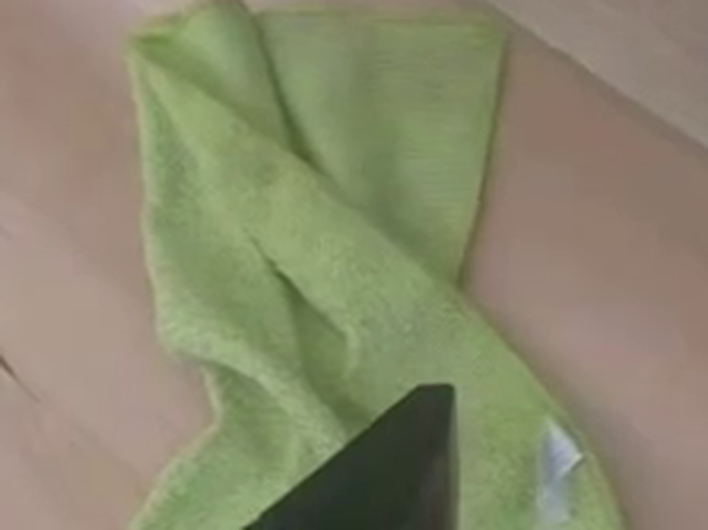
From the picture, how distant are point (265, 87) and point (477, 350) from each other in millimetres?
138

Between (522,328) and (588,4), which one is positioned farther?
(522,328)

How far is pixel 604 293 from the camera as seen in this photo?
374mm

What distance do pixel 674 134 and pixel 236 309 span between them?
0.192m

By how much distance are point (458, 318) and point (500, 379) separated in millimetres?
26

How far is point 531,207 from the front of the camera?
0.391 meters

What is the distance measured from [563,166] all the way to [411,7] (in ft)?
0.319

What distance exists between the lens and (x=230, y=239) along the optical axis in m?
0.402

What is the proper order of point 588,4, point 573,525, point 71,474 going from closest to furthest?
point 588,4 < point 573,525 < point 71,474

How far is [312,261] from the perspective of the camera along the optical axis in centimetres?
38.1

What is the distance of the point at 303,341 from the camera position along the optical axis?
1.243 feet

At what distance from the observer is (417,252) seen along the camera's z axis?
38.4cm

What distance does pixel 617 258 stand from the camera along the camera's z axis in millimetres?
376

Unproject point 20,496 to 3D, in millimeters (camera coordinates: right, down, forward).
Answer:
(-123, 88, 414)

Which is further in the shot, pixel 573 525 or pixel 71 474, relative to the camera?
pixel 71 474

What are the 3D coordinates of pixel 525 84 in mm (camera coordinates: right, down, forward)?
(69, -72, 407)

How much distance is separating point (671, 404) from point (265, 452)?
0.145m

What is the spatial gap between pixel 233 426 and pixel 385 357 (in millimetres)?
58

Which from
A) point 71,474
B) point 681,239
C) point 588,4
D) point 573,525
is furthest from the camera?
point 71,474

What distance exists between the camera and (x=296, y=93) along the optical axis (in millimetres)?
418

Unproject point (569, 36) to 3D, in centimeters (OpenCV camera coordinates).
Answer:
(5.3, -5.6, 24.7)

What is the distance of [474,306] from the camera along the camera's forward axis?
0.386 m

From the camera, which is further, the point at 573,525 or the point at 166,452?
the point at 166,452
